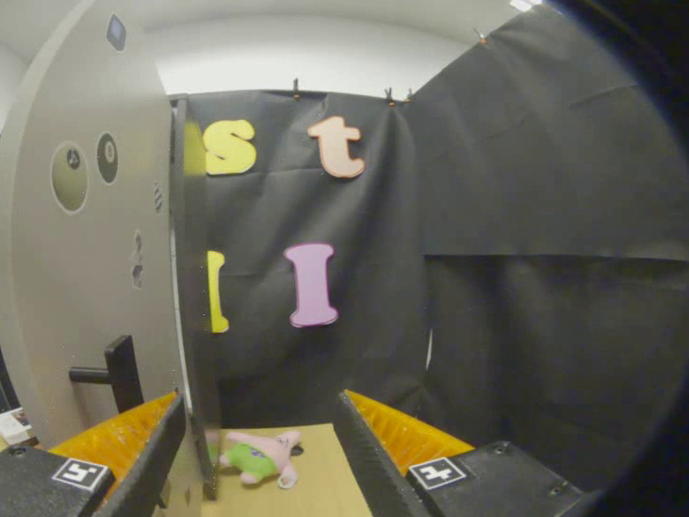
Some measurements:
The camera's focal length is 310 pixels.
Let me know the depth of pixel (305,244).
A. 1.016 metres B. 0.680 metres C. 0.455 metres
A
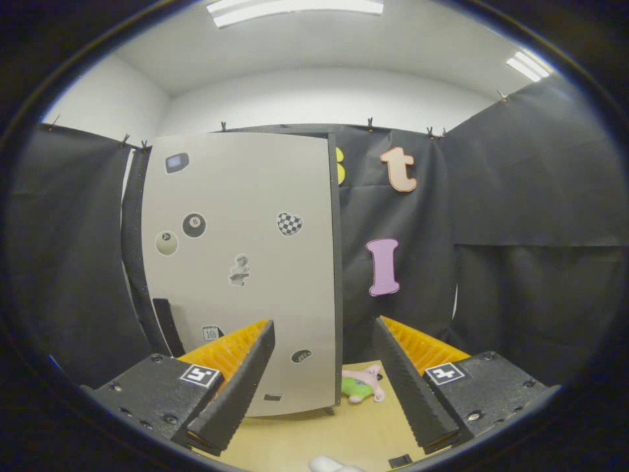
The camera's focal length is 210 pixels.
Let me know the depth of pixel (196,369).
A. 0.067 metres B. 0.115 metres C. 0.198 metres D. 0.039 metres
A
